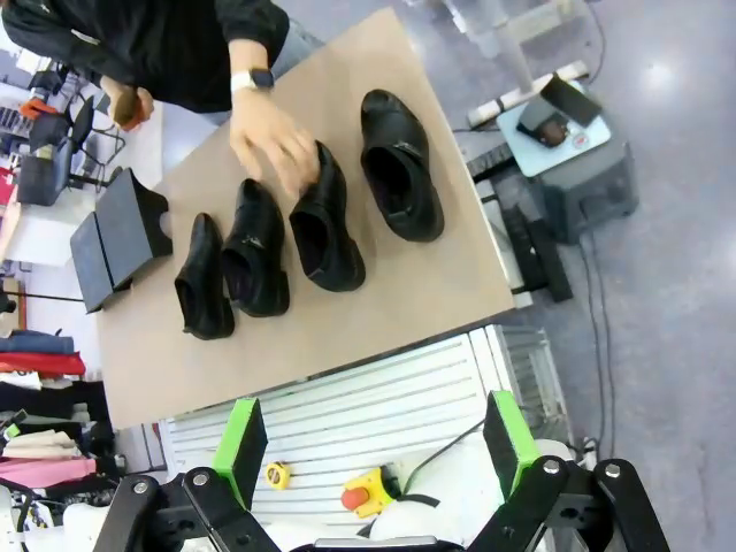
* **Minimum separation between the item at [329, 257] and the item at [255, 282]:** 8.2 cm
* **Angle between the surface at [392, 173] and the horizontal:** 64°
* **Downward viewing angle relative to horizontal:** 59°
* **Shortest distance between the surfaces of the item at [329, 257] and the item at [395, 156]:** 6.9 cm
